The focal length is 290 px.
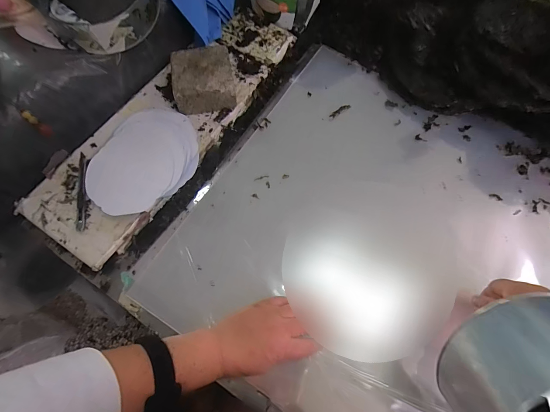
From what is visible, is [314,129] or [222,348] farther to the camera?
[314,129]

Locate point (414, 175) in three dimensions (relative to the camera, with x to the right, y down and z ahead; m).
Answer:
(0.227, -0.049, 0.479)

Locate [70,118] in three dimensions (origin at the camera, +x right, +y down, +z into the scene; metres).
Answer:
(-0.341, -0.146, 0.491)

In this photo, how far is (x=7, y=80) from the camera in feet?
1.349

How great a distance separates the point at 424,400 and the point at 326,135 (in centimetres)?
41.4

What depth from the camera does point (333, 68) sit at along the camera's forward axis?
0.566 metres

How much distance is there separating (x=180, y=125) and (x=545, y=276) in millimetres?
589

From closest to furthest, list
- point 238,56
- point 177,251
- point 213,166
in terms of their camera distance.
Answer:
1. point 177,251
2. point 213,166
3. point 238,56

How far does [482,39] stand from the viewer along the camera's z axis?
44.3cm

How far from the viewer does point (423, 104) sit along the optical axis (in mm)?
520

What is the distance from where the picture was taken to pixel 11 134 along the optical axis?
430mm

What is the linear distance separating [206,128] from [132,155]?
4.97 inches

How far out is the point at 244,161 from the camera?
49.1 cm

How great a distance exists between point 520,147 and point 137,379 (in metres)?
0.632

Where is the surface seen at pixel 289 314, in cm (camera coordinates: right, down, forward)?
(1.8, 13.5, 36.5)

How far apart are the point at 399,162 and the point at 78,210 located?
517 millimetres

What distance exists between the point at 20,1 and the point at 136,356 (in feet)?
1.786

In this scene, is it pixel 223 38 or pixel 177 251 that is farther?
pixel 223 38

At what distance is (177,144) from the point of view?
1.558 ft

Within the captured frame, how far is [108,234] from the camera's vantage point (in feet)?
1.431

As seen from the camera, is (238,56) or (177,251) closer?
(177,251)

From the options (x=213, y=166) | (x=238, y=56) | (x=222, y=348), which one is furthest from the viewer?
(x=238, y=56)

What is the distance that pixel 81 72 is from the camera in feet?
1.474
